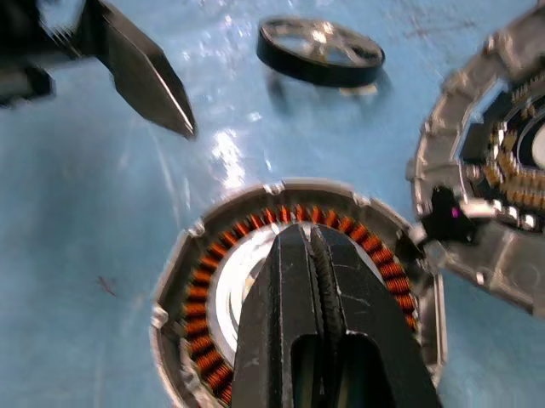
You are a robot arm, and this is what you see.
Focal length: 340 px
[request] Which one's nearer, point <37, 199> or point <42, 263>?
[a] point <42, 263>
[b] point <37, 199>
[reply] a
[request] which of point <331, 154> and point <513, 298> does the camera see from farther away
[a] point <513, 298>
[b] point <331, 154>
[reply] b
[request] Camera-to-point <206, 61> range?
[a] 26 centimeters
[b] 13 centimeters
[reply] a
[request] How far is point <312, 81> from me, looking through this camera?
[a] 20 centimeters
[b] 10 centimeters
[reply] a
